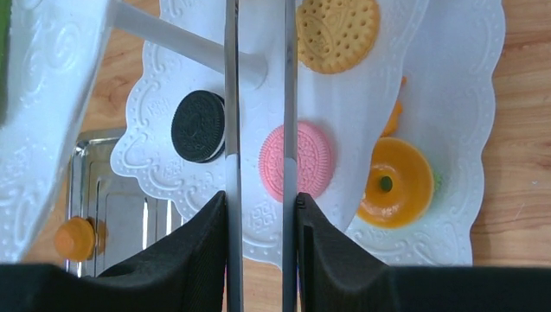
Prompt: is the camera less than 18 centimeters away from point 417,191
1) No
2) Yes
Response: 1

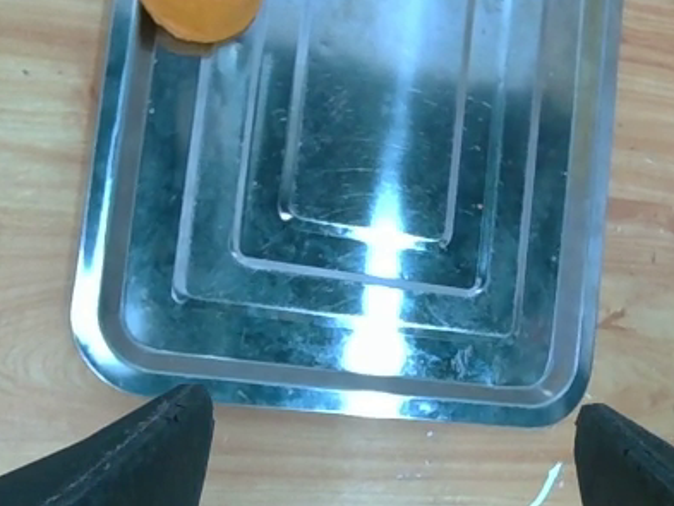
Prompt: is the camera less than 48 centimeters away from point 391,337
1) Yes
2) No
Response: 1

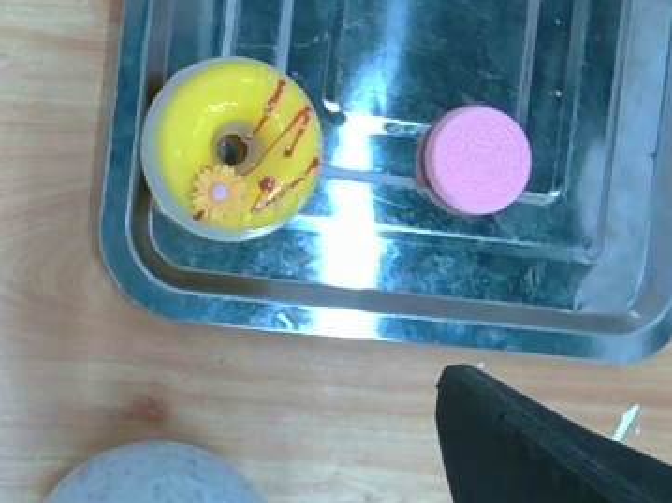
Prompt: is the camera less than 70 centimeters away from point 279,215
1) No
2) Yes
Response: 2

